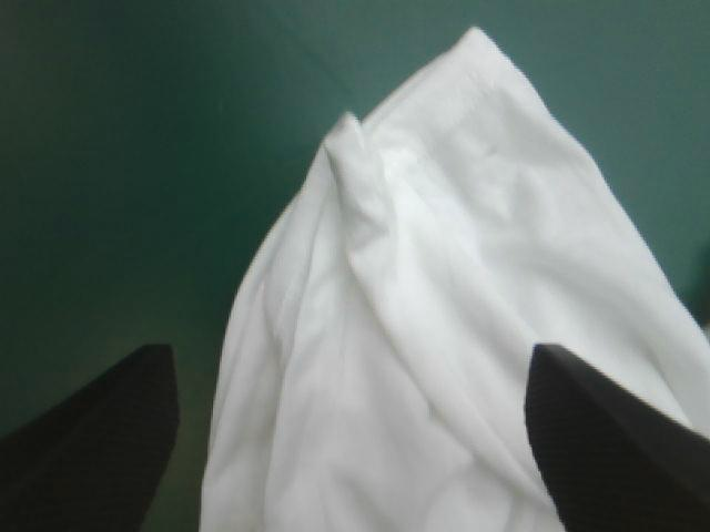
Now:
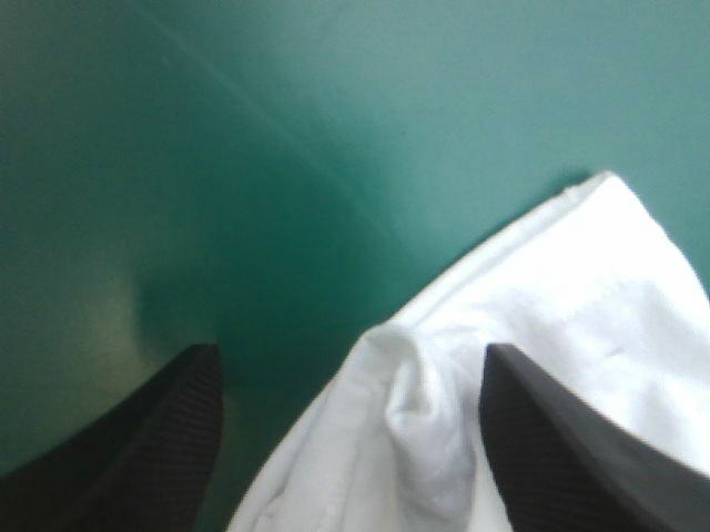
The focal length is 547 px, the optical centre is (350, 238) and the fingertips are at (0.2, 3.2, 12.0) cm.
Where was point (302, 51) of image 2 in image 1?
out of view
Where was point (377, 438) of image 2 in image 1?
[332, 200]
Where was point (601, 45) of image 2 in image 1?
out of view
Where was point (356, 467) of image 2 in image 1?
[320, 219]
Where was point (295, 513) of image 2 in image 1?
[284, 262]
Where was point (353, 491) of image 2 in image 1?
[318, 233]
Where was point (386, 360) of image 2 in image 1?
[335, 154]
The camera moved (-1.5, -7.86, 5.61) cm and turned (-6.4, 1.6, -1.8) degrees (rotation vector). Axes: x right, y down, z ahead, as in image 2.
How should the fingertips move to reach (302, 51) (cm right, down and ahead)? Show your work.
In image 1: out of view, so can't triangulate
Depth by eye ≈ 12.5 cm
Right of the camera = (x - centre x) * depth / focal length = (302 - 350) * 12.5 / 547 = -1.1 cm
Down from the camera = (y - centre y) * depth / focal length = (51 - 238) * 12.5 / 547 = -4.3 cm
From the fingertips = (right, down, depth) - fingertips = (-1.1, -4.3, 12.5) - (0.2, 3.2, 12.0) = (-1.3, -7.5, 0.5) cm
Would closing now pinch that exact spot? no
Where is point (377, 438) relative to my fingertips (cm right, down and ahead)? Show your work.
In image 1: (332, 200)
Lens distortion: small
With the camera's turn undone = (332, 200) rotated by (6.4, -1.6, 1.8) degrees = (319, 137)
Parallax in y = 137 - 438 = -301 px
Pixels from centre = 137 - 238 = -101 px
Depth = (focal length * move down - pixels from centre * move ahead) / parallax = (547 * (-7.86) - (-101) * 5.61) / (-301) = (-4299.42 - (-566.61)) / (-301) = -3732.81 / (-301) = 12.4 cm
Right of the camera = (x - centre x) * depth / focal length = (377 - 350) * 12.4 / 547 = 0.6 cm
Down from the camera = (y - centre y) * depth / focal length = (438 - 238) * 12.4 / 547 = 4.5 cm
From the fingertips = (right, down, depth) - fingertips = (0.6, 4.5, 12.4) - (0.2, 3.2, 12.0) = (0.4, 1.3, 0.4) cm
Would closing now pinch that exact spot? maybe
